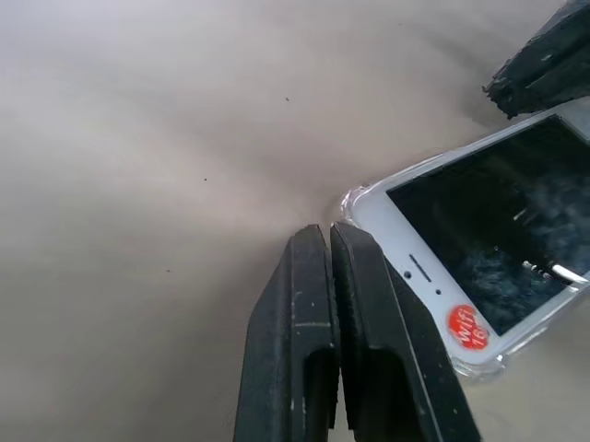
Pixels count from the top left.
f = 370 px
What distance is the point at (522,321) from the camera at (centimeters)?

~10.4 centimeters

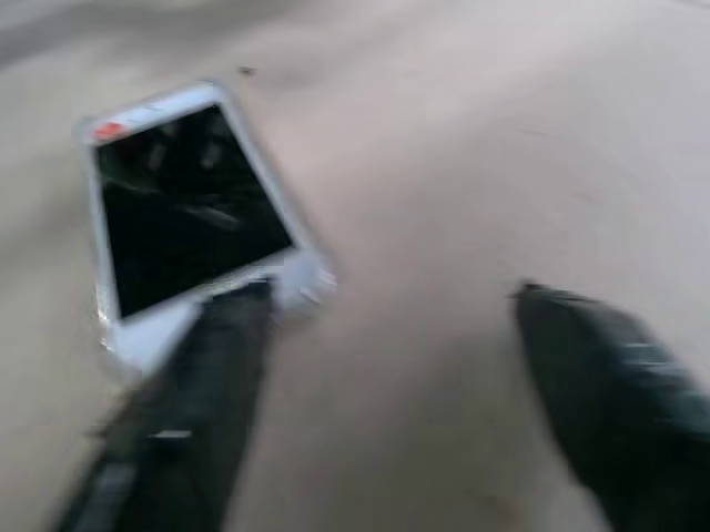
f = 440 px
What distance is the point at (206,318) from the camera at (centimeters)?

~7.3 centimeters

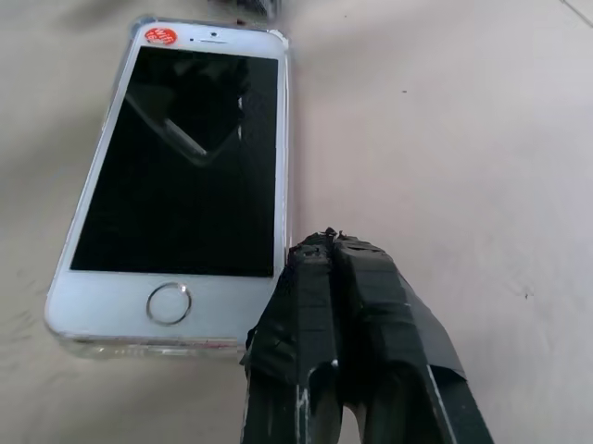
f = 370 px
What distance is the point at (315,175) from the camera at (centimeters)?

~12.9 centimeters

